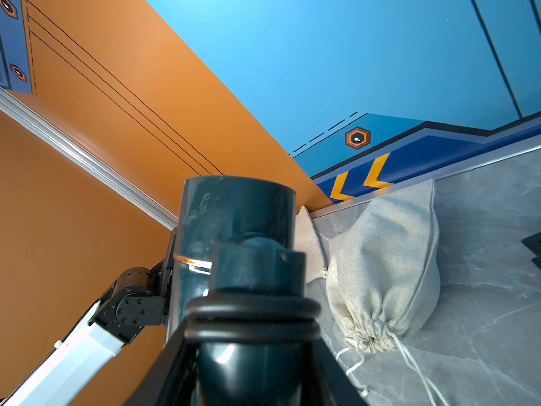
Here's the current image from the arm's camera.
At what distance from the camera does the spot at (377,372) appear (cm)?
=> 30.9cm
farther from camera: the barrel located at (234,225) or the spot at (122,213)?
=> The spot at (122,213)
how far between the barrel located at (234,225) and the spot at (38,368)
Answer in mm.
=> 376mm
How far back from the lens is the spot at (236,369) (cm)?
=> 6.1cm
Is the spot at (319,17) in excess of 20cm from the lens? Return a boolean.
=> True
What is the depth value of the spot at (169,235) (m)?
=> 0.897m
